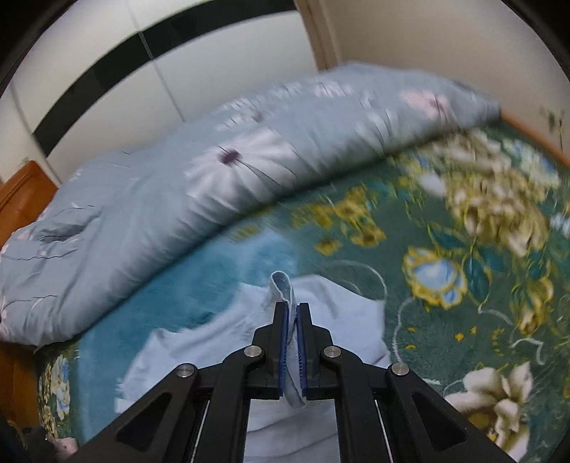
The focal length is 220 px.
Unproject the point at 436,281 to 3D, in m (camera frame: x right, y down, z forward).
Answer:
(0.171, 0.035, 0.208)

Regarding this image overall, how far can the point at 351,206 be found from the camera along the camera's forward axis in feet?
1.030

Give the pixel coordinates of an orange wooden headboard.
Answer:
[25,192]

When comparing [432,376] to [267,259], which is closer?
[432,376]

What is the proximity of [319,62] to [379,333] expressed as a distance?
1.909 meters

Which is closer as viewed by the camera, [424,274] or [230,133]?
[424,274]

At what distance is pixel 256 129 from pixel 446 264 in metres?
0.406

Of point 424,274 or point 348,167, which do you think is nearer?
point 424,274

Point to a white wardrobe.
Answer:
(178, 71)

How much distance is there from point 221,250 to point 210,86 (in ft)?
4.480

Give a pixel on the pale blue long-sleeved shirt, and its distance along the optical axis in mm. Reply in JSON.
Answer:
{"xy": [222, 338], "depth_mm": 246}

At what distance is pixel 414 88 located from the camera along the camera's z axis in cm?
37.3

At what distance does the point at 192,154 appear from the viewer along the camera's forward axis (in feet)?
1.493

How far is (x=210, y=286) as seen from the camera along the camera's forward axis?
30.4 cm

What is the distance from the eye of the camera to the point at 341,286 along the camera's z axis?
0.807 ft

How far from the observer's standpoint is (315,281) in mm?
254

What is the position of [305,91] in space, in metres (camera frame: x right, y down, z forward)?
(0.055, -0.501, 0.558)

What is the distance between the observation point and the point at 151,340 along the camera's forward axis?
25.0 cm

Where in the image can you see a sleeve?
[285, 288]

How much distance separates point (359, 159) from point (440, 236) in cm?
19.0

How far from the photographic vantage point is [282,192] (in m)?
0.349
